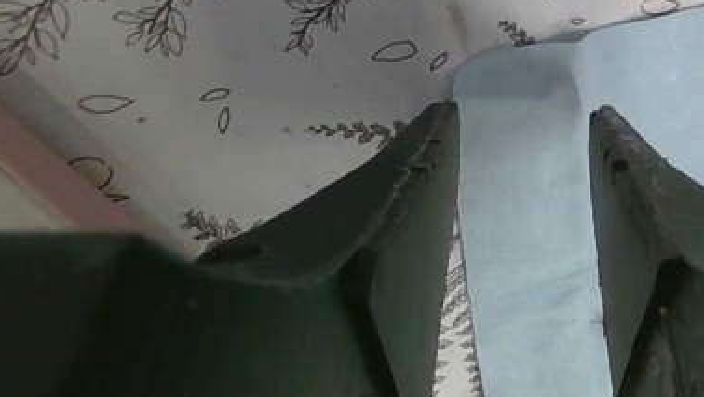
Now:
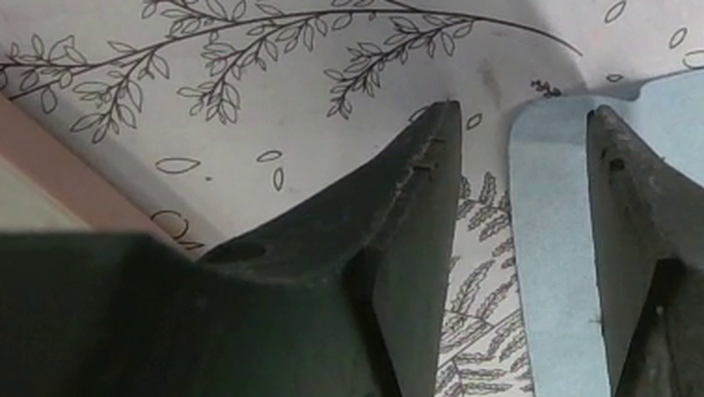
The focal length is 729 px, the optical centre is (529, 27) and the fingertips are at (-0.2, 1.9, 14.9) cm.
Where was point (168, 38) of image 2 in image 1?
out of view
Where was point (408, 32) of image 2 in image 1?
out of view
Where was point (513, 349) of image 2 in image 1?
[455, 304]
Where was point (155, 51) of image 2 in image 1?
out of view
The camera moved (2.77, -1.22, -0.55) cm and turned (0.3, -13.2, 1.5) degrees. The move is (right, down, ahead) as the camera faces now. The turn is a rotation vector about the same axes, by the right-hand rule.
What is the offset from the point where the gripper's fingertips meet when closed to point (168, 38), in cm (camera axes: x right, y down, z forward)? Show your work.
In image 1: out of view, so can't triangulate
Depth by eye ≈ 13.7 cm
Right of the camera = (x - centre x) · depth / focal length = (168 - 529) · 13.7 / 729 = -6.8 cm
Down from the camera = (y - centre y) · depth / focal length = (38 - 27) · 13.7 / 729 = 0.2 cm
Offset = (right, down, depth) - fingertips = (-6.8, 0.2, 13.7) - (-0.2, 1.9, 14.9) = (-6.6, -1.7, -1.2) cm
Is that point where the fingertips would close? no
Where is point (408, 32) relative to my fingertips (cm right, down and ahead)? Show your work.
In image 1: out of view, so can't triangulate
Depth by eye ≈ 14.5 cm
Right of the camera = (x - centre x) · depth / focal length = (408 - 529) · 14.5 / 729 = -2.4 cm
Down from the camera = (y - centre y) · depth / focal length = (32 - 27) · 14.5 / 729 = 0.1 cm
Offset = (right, down, depth) - fingertips = (-2.4, 0.1, 14.5) - (-0.2, 1.9, 14.9) = (-2.2, -1.8, -0.4) cm
Is that point where the fingertips would close? maybe
